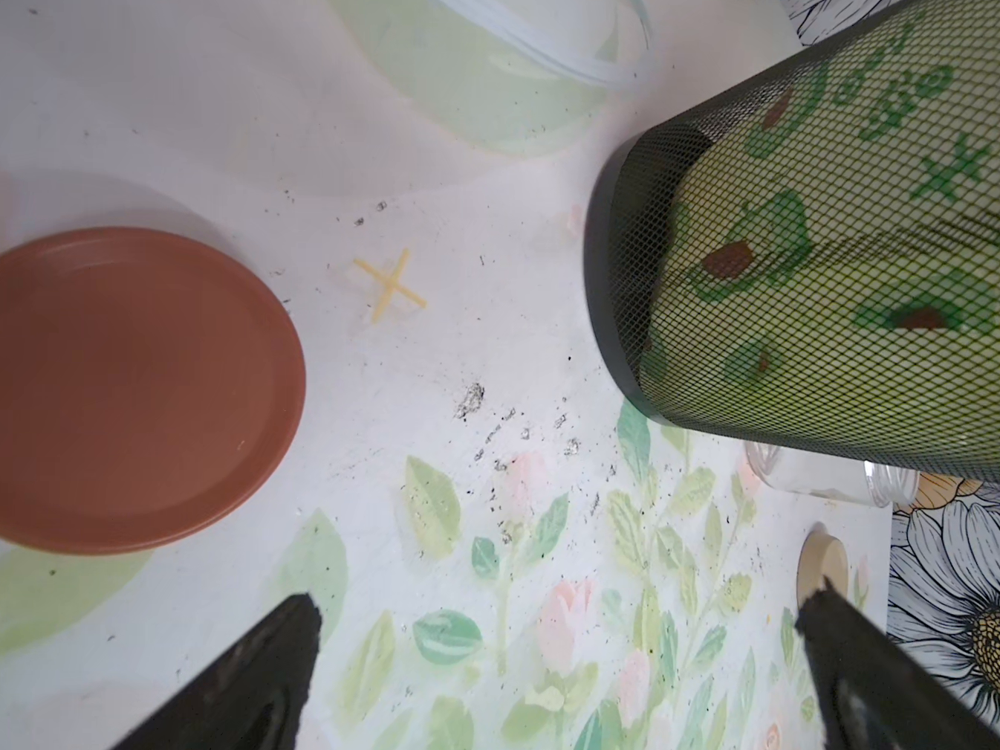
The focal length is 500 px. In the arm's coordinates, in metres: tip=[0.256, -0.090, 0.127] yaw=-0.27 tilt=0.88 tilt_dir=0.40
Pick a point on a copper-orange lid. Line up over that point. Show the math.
Copper-orange lid: at (105, 382)
Going straight down, the gripper lands at: (340, 498)
Error right in the picture ≈ -0.065 m
Error up in the picture ≈ 0.042 m
Picture right, in the arm's axes = (cos(yaw), sin(yaw)) = (cos(-0.27), sin(-0.27)) = (0.964, -0.267)
Picture up, in the arm's axes = (-sin(yaw), cos(yaw)) = (0.267, 0.964)
Move = error right * picture right + error up * picture up = -0.065 * (0.964, -0.267) + 0.042 * (0.267, 0.964) = (-0.051, 0.058) m
Target = tip + move = (0.256, -0.090) + (-0.051, 0.058) = (0.205, -0.032) m
Length of the move = sqrt((-0.051)^2 + 0.058^2) = 0.077 m
Lined up before moving (within 0.02 m)? 0.077 >= 0.02, so no
